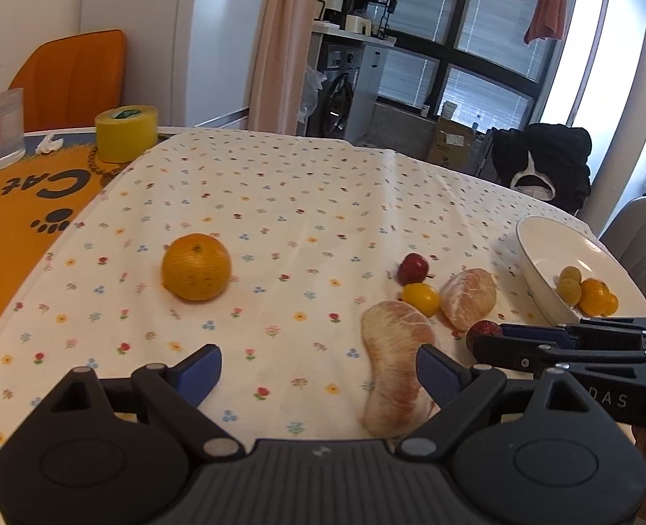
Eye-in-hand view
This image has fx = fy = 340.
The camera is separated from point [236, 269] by 229 millimetres.
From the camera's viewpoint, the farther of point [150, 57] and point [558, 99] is point [558, 99].
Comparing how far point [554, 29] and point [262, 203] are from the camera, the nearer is point [262, 203].
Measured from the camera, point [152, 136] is 345 millimetres away.
